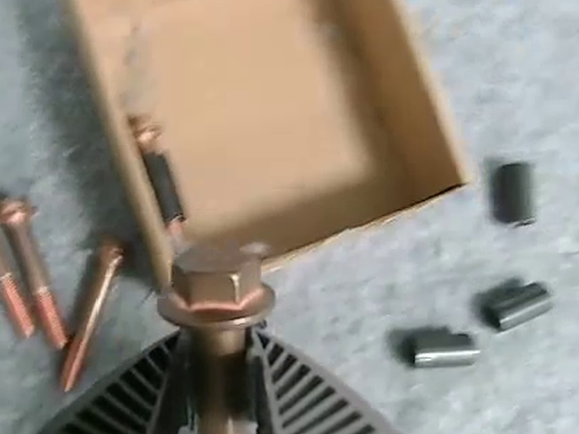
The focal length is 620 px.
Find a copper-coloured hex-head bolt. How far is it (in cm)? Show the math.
Pixel: (13, 212)
Edge pixels: (8, 198), (66, 339)
Size in pixels = sqrt((66 - 8)^2 + (339 - 198)^2) = 152 px
Actual size: about 7.2 cm
Depth = focal length * actual size / size in pixels = 620 * 7.2 / 152 = 29.4 cm
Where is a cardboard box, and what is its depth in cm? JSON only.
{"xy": [296, 103], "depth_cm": 34.3}
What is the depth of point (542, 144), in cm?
37.1
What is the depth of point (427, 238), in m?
0.347
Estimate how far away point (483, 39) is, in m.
0.374
